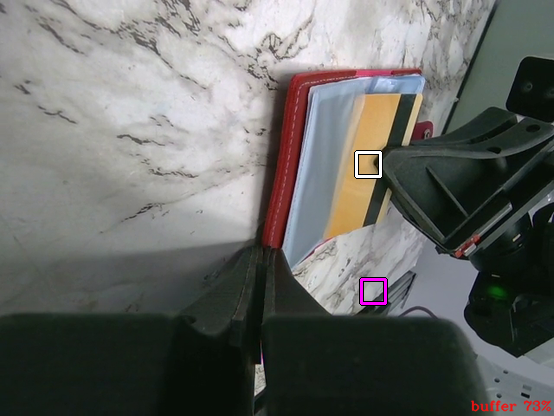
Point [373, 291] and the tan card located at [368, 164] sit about 30.0 cm from each other.
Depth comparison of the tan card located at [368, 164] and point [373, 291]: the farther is point [373, 291].
